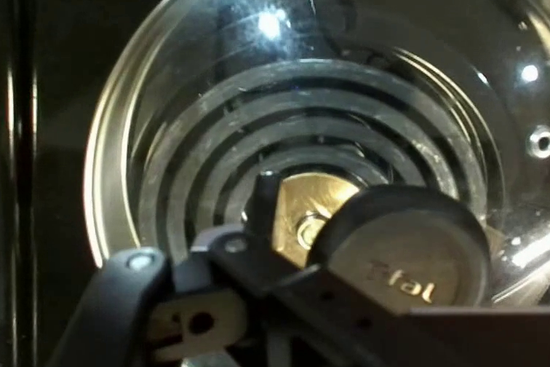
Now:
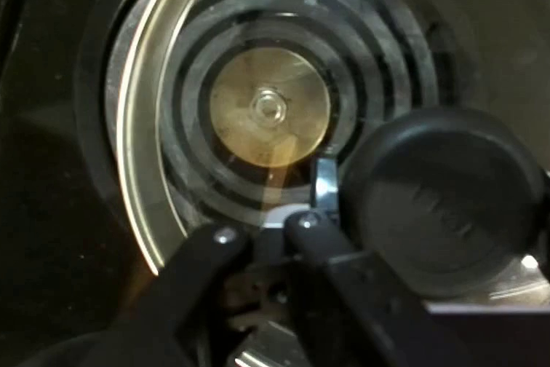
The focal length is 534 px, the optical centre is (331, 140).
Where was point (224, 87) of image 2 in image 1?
hidden
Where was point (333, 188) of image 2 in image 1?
moved
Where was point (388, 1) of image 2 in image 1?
[420, 107]
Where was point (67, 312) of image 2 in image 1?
out of view
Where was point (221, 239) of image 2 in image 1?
on the gripper
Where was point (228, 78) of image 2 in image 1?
hidden
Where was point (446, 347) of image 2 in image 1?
on the gripper
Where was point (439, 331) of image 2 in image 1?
on the gripper
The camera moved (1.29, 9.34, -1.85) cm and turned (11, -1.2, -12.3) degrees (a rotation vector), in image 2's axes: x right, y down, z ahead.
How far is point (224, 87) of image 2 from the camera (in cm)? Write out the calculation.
Same point in image 1: hidden, so can't triangulate
Depth by eye ≈ 23.4 cm
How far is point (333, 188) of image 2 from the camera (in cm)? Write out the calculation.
Same point in image 1: it moved, so can't triangulate
Depth by eye ≈ 14.6 cm
